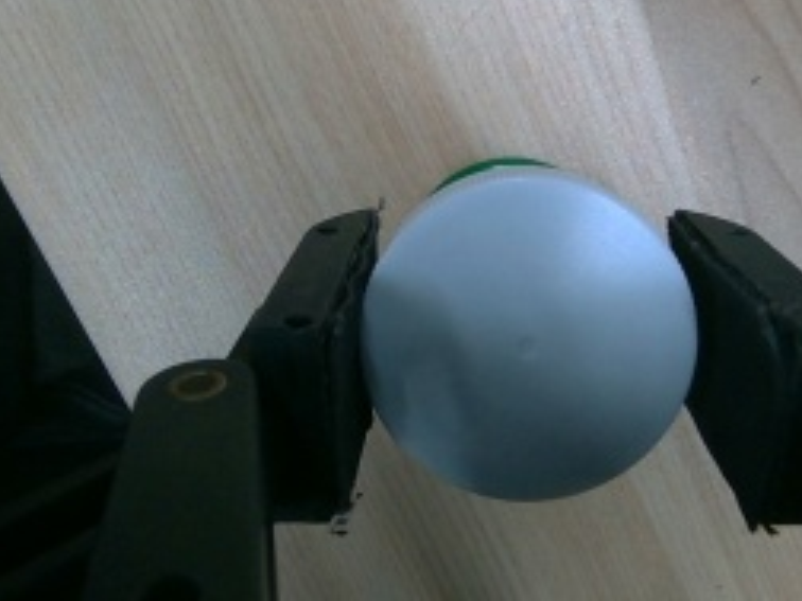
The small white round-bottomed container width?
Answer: Approx. 0.038m.
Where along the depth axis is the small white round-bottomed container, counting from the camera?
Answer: Approx. 0.078m.
